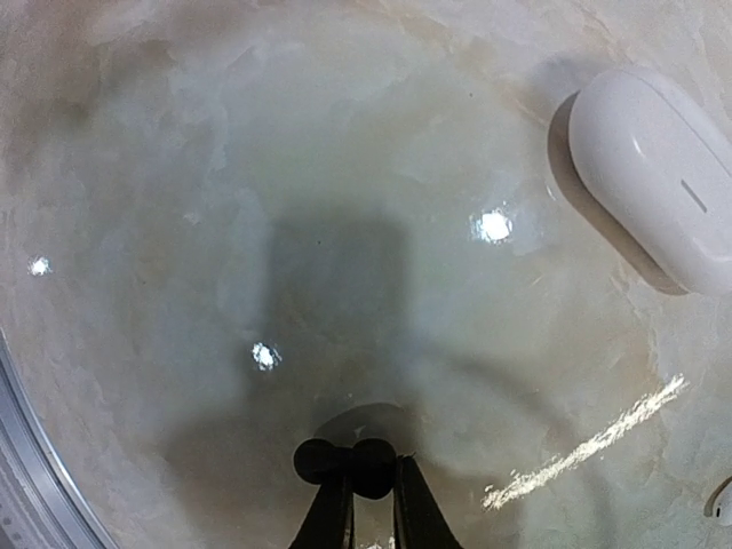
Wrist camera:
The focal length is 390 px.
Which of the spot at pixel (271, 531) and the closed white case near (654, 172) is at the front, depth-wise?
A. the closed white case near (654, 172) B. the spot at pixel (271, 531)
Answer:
A.
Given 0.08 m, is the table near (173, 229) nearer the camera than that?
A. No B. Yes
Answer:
A.
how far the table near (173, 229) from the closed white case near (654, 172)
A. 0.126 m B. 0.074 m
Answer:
A.
